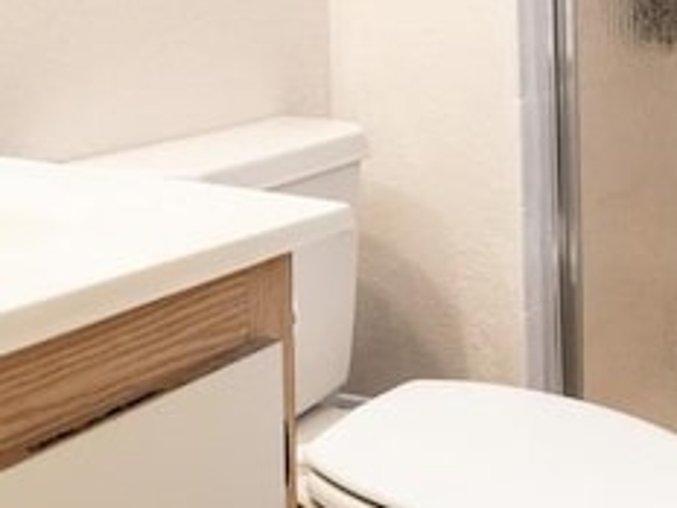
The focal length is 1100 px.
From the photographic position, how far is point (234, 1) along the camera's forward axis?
1.54 meters

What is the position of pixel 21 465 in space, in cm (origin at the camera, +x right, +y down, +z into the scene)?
(-17, 11, 61)

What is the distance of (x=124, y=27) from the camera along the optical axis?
1352 millimetres

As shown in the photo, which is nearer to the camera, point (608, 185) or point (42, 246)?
point (42, 246)

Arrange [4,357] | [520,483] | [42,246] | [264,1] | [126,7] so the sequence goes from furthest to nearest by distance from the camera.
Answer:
[264,1] > [126,7] > [520,483] > [42,246] > [4,357]

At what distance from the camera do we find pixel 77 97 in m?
1.30

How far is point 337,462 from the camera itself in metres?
1.15

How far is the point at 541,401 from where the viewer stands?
1322 mm

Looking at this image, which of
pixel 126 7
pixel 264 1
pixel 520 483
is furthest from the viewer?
pixel 264 1

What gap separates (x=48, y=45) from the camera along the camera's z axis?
1256 millimetres

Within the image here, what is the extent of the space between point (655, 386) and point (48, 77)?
1002mm

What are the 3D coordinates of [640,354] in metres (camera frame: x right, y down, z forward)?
(0.46, 0.15, 1.70)

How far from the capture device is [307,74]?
1.73 m

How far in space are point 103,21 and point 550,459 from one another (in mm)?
719

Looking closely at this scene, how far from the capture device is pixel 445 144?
171 cm

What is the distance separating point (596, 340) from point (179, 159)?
767 millimetres

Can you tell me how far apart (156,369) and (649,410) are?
1.18m

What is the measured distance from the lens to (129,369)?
2.20 ft

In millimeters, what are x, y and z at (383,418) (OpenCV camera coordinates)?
(51, 179, 1261)

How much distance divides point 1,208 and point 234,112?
71 cm

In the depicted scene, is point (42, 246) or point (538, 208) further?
point (538, 208)

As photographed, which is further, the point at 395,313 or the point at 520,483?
the point at 395,313

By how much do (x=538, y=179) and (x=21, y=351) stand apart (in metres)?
1.19
